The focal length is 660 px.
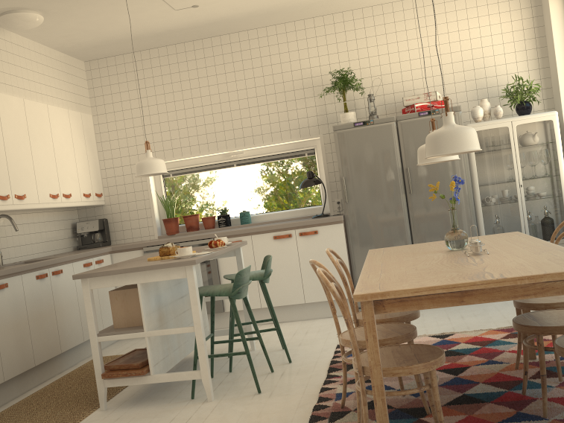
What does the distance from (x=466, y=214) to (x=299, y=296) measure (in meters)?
1.67

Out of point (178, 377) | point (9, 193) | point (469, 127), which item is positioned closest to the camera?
point (469, 127)

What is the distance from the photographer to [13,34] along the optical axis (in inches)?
223

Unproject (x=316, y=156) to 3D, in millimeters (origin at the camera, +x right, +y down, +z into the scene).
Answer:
(350, -567, 6795)

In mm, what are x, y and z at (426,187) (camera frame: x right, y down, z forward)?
(1294, -216, 5962)

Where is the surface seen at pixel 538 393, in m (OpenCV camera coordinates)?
(1.27, 0.91, 3.30)

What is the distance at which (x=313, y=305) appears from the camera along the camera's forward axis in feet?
20.3

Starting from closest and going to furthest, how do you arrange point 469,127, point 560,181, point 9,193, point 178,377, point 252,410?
point 469,127 < point 252,410 < point 178,377 < point 9,193 < point 560,181

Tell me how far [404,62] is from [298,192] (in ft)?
5.44

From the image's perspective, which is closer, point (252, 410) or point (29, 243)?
point (252, 410)

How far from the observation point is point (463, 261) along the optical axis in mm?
2934

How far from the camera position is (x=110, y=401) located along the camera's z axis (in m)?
4.25

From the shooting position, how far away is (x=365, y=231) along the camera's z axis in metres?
6.06

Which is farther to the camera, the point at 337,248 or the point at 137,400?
the point at 337,248

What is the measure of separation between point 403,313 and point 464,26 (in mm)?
3684

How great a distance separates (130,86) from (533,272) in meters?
5.43

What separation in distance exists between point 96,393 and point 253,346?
1.28 metres

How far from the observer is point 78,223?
685 centimetres

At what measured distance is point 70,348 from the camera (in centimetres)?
541

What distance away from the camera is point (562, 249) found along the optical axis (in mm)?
2875

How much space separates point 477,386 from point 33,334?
10.5 ft

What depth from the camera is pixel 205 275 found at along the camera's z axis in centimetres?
626
